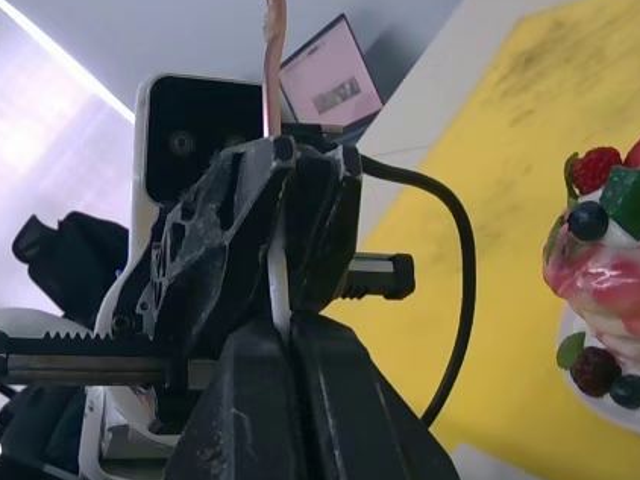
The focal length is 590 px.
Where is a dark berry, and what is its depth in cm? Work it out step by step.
Pixel: (595, 371)
Edge pixels: (582, 391), (608, 352)
Size in the image = √((608 − 582)² + (391 − 352)²) = 47 px
True size ≈ 2.0 cm
Distance from the camera = focal length × true size / size in the image = 590 × 2.0 / 47 = 25.1 cm
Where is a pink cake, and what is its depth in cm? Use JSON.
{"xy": [633, 246], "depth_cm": 20.6}
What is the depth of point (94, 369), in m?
0.13
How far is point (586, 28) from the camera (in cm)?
47.6
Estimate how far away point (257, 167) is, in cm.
9.7
